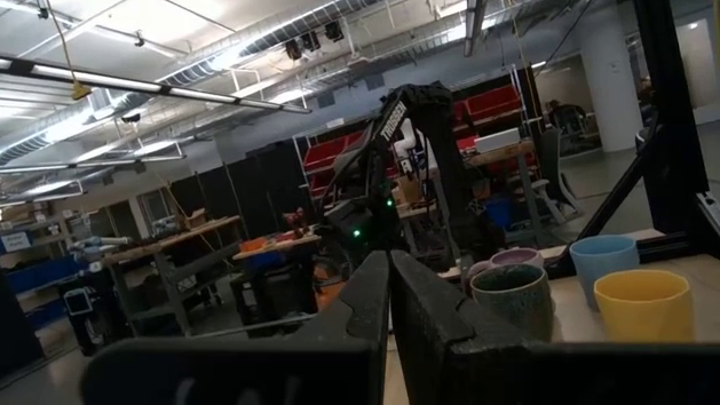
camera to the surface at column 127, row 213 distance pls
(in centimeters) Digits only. 480.6
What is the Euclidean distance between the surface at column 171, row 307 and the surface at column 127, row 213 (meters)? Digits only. 2.043
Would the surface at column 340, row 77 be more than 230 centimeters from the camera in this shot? yes
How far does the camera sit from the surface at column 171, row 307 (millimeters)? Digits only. 3438
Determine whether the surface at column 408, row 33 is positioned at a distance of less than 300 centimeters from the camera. no
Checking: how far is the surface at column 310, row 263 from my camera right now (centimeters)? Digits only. 308.7
